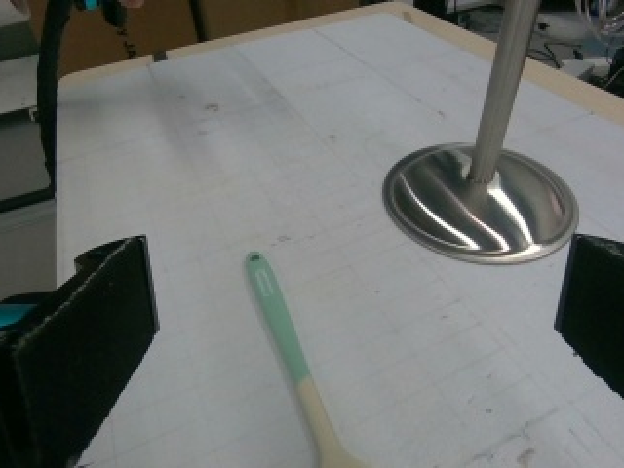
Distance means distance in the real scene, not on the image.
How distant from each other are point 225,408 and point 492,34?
247.4 cm

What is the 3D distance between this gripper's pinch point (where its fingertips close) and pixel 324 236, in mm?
207

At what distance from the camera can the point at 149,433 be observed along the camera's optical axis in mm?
222

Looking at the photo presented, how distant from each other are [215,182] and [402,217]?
16.7 cm

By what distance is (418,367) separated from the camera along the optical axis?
23.8 centimetres

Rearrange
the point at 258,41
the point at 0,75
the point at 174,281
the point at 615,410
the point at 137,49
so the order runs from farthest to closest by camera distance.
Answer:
the point at 0,75
the point at 137,49
the point at 258,41
the point at 174,281
the point at 615,410

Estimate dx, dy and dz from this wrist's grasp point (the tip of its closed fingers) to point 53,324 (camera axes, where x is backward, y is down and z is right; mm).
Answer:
(53, 7, -45)

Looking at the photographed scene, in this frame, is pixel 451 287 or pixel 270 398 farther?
pixel 451 287

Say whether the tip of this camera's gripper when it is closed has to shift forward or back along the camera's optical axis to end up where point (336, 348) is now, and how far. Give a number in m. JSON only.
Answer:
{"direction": "forward", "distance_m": 0.139}

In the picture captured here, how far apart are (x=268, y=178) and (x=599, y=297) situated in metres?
0.317

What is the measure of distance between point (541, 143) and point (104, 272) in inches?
16.10

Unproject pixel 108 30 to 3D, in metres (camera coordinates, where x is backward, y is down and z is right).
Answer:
(-1.693, -0.823, -0.822)

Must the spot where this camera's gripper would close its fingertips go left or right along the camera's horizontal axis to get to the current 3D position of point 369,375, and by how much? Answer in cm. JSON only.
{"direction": "right", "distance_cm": 2.4}

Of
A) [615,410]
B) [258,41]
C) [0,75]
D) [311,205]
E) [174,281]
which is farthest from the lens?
[0,75]

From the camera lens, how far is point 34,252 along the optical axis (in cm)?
122.7

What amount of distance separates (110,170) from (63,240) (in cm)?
9.6

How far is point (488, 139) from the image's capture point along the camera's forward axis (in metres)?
0.300

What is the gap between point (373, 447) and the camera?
210mm

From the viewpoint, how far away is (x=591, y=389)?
222 millimetres

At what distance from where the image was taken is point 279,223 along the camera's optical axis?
1.094 ft

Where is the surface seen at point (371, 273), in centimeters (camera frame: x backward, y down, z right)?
(-29.0, 2.7, 4.1)

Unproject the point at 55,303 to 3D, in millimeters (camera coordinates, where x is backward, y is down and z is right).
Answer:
(-63, 10, -38)

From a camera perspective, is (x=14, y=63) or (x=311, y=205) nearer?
(x=311, y=205)

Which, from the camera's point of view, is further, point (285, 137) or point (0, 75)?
point (0, 75)

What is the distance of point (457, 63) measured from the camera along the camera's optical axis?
20.56 inches

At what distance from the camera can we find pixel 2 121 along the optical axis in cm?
184.1

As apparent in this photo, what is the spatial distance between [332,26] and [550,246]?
0.499 metres
